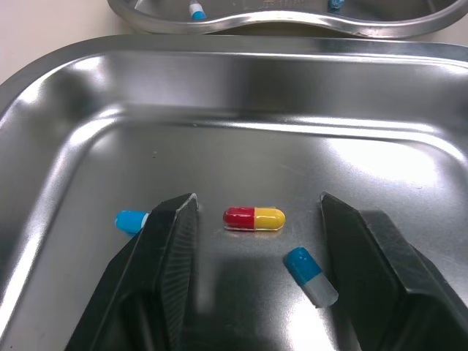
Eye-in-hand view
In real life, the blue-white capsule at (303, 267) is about 19 mm long.
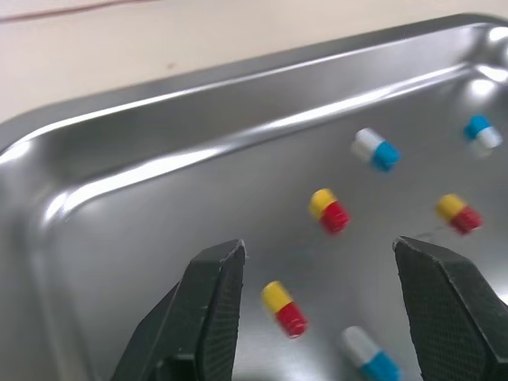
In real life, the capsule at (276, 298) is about 21 mm long.
